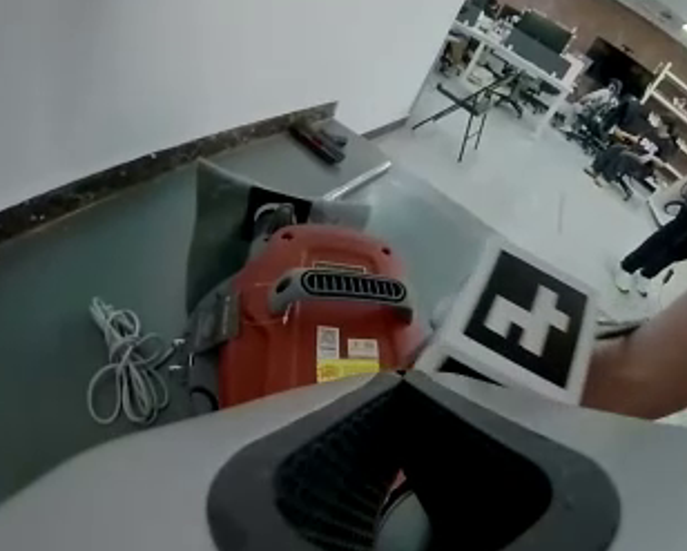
i need the depth for the point at (x=362, y=76)
In feet, please. Round it. Digits only.
=> 5
I'd like the distance from the camera to the point at (x=652, y=146). In feet, please. Round it. Digits only.
=> 10
How far off is the point at (x=569, y=148) from whoever took this picture? In feet, please. Round it. Digits only.
=> 12
